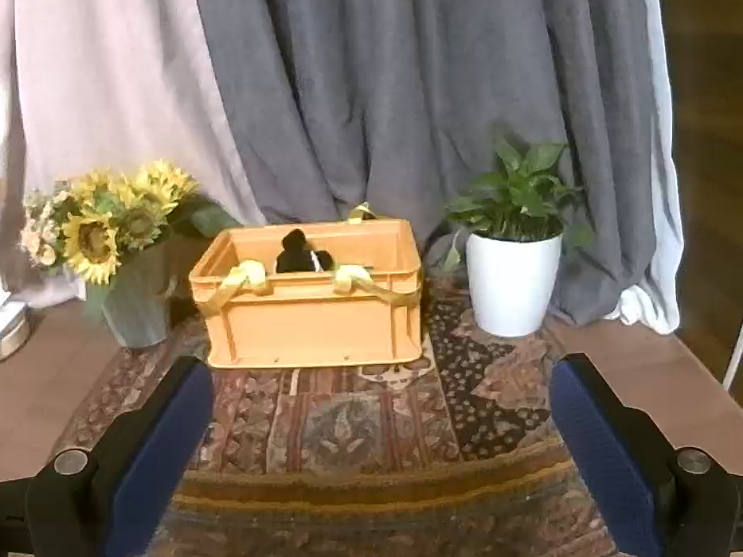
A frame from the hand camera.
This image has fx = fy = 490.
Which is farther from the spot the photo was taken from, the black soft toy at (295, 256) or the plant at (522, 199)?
black soft toy

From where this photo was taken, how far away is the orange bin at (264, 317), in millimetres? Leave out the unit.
612

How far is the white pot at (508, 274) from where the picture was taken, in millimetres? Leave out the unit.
643

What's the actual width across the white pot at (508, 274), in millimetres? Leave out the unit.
121

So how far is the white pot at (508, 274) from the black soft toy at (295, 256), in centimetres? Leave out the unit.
30.0

